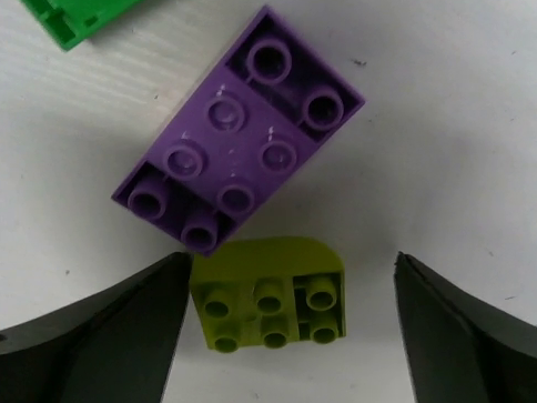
Q1. Determine whether the purple brick seen at (241, 158) is wider than 1.9 in. Reply YES or NO.
A1. NO

Q2. Which has the larger depth value, the purple brick seen at (241, 158) or the lime brick seen at (271, 308)?
A2. The lime brick

Q3. Next, the distance between the lime brick seen at (271, 308) and the purple brick seen at (241, 158).
A3. About 2.0 in

